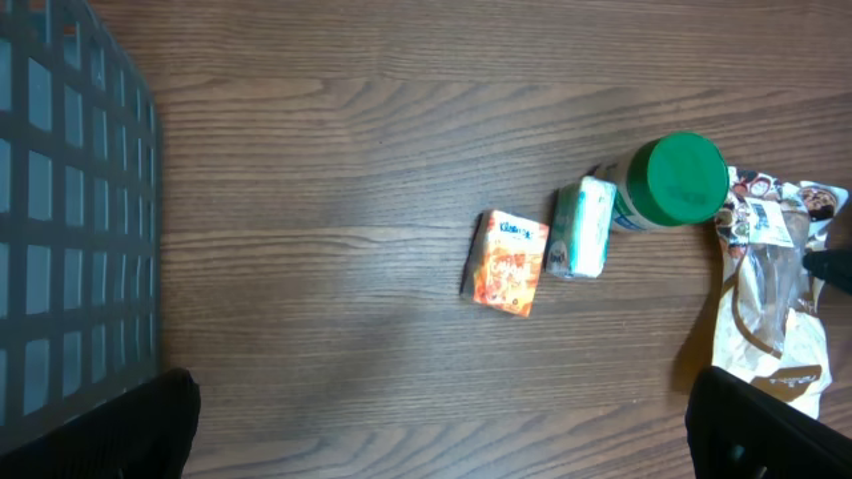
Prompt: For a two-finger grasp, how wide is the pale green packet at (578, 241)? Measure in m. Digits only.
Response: 0.047

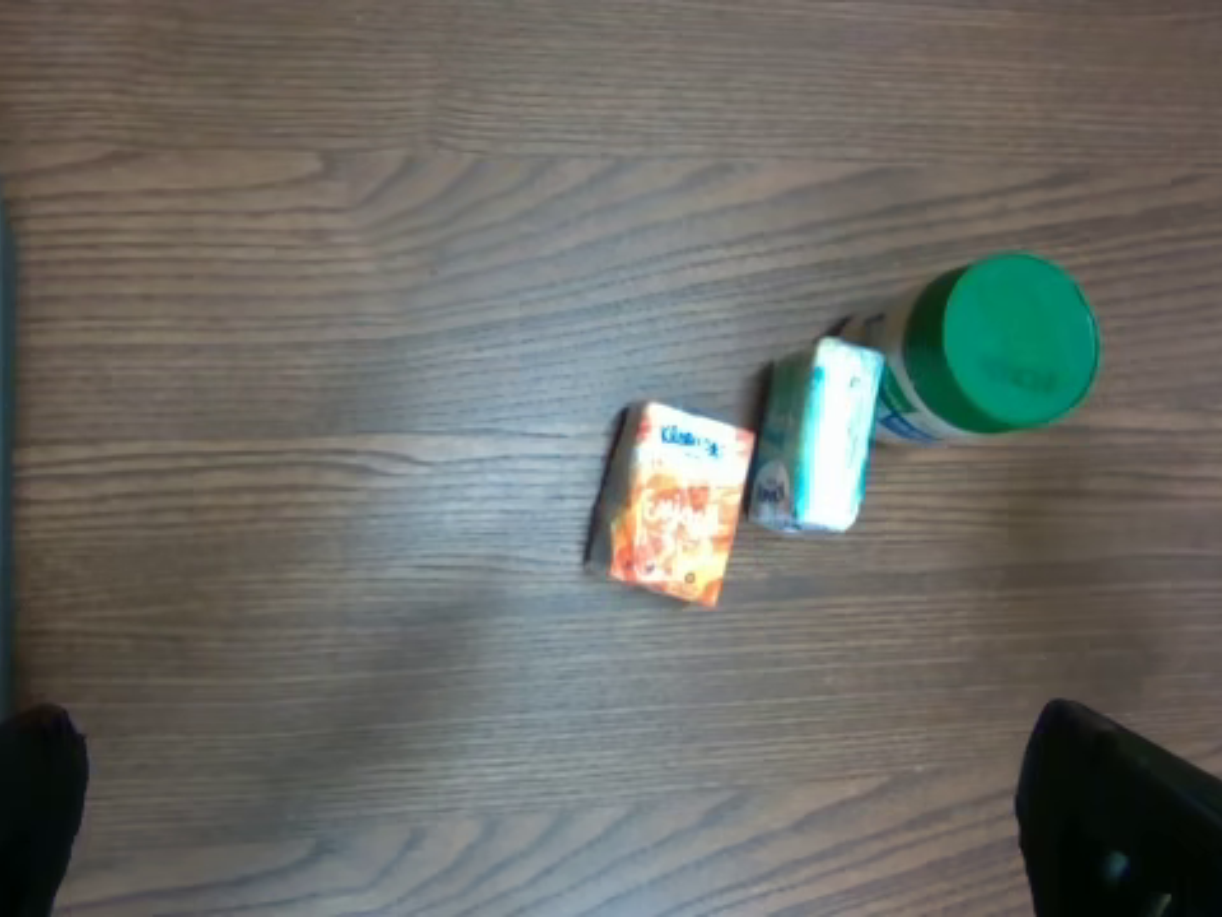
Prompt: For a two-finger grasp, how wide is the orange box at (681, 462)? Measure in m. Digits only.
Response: 0.055

